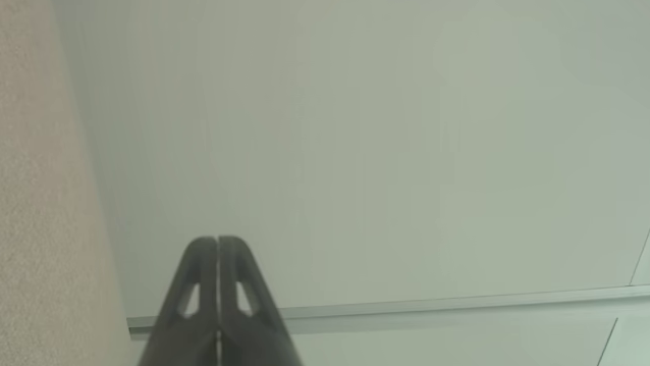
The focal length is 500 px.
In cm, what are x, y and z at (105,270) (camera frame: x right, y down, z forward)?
(-20.2, 8.3, 44.1)

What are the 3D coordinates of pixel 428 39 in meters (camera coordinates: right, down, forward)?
(0.108, -0.153, 0.569)

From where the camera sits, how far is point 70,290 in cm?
33.1

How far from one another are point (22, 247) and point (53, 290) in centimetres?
5.1

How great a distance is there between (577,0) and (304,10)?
27.8cm

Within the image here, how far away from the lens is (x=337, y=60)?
568mm

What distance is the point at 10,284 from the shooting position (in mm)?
247

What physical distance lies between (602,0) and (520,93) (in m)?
0.118

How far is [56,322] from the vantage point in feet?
0.987

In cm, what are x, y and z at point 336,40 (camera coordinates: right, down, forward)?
(1.1, -15.3, 55.4)

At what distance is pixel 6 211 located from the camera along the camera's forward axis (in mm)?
248

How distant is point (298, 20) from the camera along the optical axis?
21.14 inches

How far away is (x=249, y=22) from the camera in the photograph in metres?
0.533

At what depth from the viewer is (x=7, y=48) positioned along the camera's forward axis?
0.859 feet

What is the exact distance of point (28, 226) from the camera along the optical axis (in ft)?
0.893
